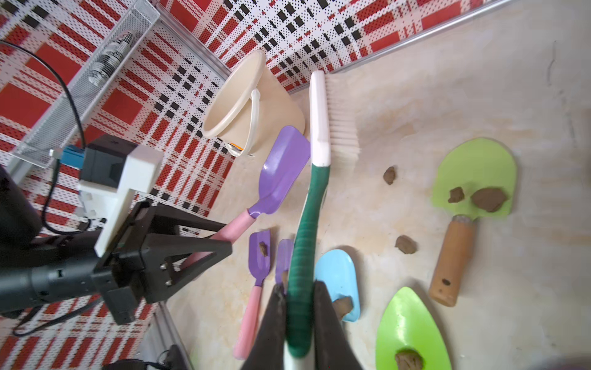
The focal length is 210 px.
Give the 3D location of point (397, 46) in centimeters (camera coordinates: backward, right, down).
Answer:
(-45.6, 22.1, -27.8)

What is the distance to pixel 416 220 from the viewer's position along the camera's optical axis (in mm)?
271

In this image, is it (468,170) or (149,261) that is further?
(468,170)

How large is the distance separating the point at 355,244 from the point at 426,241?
3.66 inches

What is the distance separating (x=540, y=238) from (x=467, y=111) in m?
0.17

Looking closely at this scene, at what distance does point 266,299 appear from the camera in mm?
379

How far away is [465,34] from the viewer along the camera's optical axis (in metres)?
0.35

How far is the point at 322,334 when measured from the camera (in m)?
0.07

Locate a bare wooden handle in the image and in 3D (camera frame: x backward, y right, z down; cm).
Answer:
(453, 262), at (-20.5, 15.5, 7.4)

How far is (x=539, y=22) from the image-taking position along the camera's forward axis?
278mm

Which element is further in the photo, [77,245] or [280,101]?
[280,101]

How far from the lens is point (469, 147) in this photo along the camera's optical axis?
0.26 meters

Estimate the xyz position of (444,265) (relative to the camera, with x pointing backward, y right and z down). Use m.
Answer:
(-0.207, 0.148, 0.078)

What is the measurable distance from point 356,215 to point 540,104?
249 mm

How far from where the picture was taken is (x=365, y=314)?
0.861 ft

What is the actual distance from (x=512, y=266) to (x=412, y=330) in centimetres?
11.2

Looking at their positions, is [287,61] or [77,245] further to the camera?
[287,61]

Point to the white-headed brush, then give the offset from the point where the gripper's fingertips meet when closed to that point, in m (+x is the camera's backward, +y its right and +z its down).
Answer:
(319,122), offset (-0.031, 0.013, -0.084)

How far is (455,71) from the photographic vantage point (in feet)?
1.08
